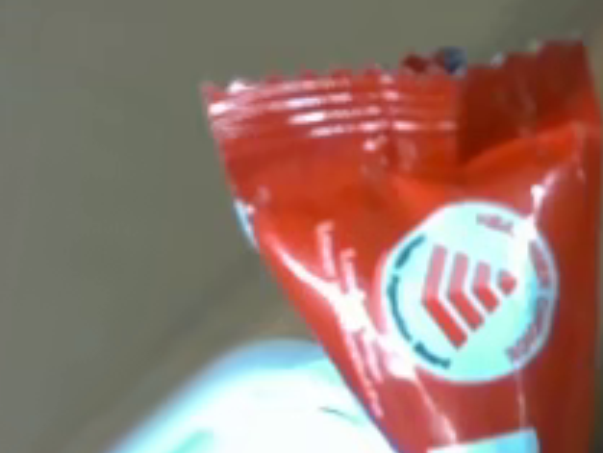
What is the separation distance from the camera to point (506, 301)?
77mm

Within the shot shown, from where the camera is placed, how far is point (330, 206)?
0.082 meters

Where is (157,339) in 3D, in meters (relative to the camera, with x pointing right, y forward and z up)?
(-0.039, 0.282, -0.032)

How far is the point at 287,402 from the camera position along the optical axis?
0.895 ft

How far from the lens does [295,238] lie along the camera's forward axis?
3.29 inches

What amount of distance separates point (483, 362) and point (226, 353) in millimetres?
220

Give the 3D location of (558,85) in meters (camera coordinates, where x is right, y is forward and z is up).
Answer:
(0.022, 0.080, 0.013)

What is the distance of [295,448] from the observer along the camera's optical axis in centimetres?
26.7

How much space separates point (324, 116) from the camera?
0.271 ft

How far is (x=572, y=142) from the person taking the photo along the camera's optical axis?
0.076 meters

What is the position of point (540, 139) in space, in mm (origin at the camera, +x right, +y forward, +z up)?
(20, 77, 7)

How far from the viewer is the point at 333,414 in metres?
0.260

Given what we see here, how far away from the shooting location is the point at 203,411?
0.973 ft

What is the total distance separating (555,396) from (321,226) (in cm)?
2.5
